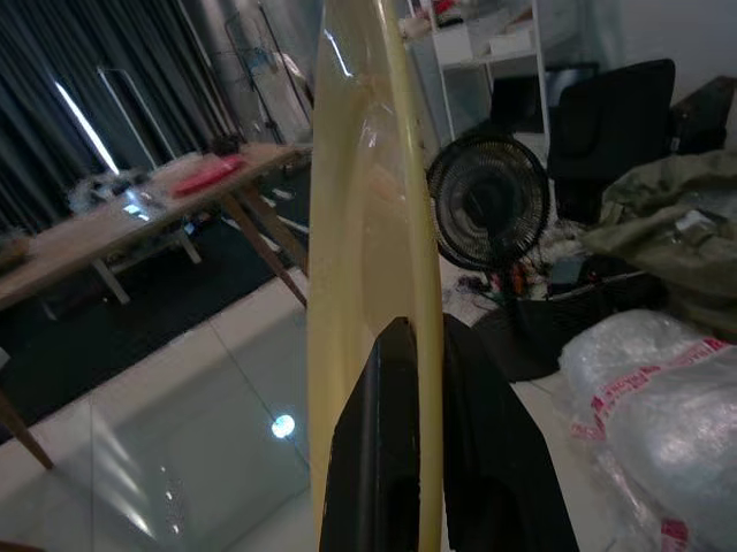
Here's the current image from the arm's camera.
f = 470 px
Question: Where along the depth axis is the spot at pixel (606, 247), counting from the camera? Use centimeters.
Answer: Somewhere near 86 centimeters.

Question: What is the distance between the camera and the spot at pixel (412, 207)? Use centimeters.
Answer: 7 centimeters.

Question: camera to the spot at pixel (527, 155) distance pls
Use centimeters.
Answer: It's 98 centimeters away.

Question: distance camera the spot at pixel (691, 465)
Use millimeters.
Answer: 613 millimeters from the camera.

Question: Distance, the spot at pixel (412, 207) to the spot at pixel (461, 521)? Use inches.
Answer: My estimate is 2 inches.

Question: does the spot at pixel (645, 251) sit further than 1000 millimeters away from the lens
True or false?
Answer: false

